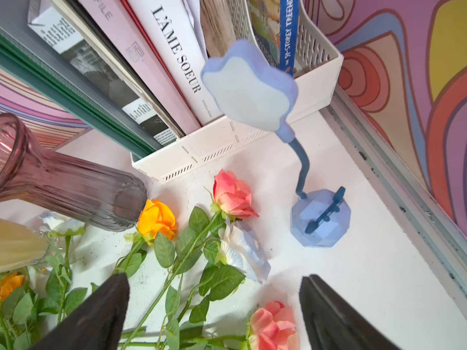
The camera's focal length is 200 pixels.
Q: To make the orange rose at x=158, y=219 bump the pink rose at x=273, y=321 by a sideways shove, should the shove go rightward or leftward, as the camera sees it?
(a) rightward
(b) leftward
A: (a) rightward
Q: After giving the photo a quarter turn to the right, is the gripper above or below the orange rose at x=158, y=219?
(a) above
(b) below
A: (b) below
